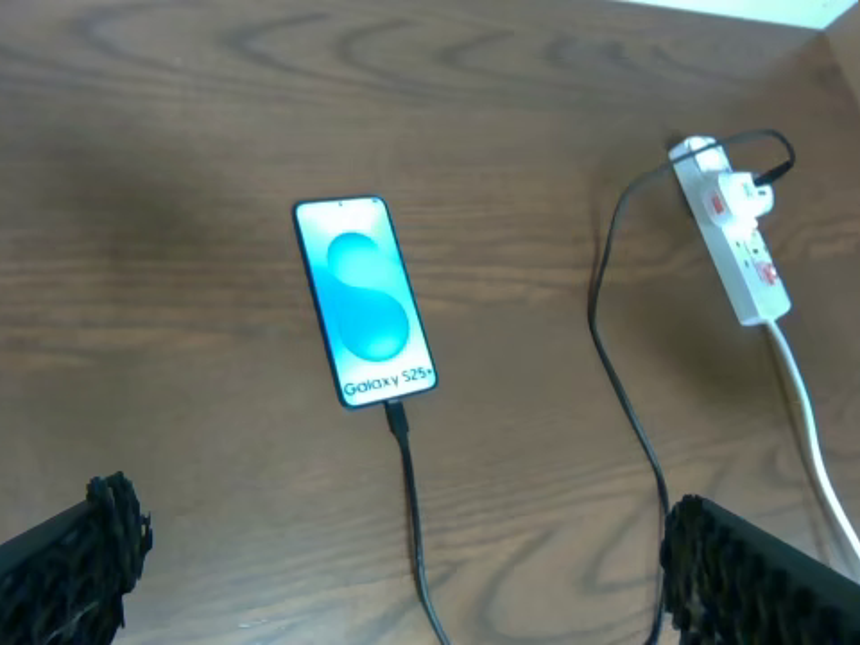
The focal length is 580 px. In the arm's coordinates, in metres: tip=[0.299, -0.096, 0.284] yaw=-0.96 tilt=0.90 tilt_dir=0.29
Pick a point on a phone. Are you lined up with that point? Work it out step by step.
Phone: pixel (377, 348)
Where the gripper would land, going straight down: (215, 545)
Error right in the image ≈ 0.093 m
Error up in the image ≈ 0.134 m
Image right, in the arm's axes = (cos(yaw), sin(yaw)) = (cos(-0.96), sin(-0.96)) = (0.574, -0.819)
Image up, in the arm's axes = (-sin(yaw), cos(yaw)) = (0.819, 0.574)
Move = error right · image right + error up · image up = 0.093 · (0.574, -0.819) + 0.134 · (0.819, 0.574) = (0.163, 0.001) m
New position = tip + move = (0.299, -0.096) + (0.163, 0.001) = (0.462, -0.095) m
Distance to move = √(0.163² + 0.001²) = 0.163 m
Lined up (within 0.02 m)? 0.163 ≥ 0.02, so no
